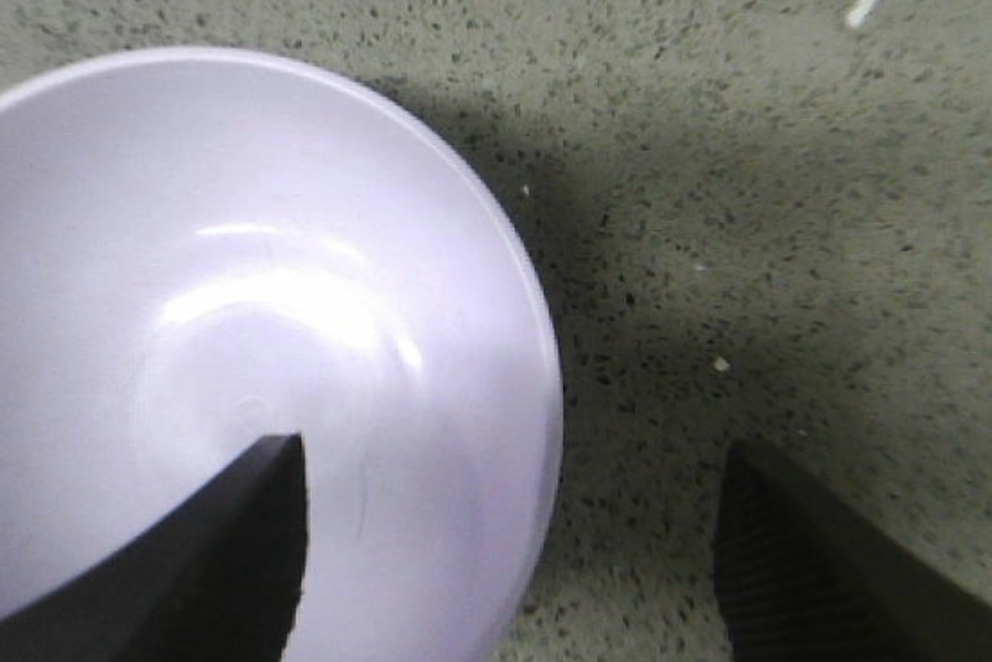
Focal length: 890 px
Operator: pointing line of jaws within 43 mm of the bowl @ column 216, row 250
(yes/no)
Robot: No
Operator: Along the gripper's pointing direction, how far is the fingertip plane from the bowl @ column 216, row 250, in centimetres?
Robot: 9 cm
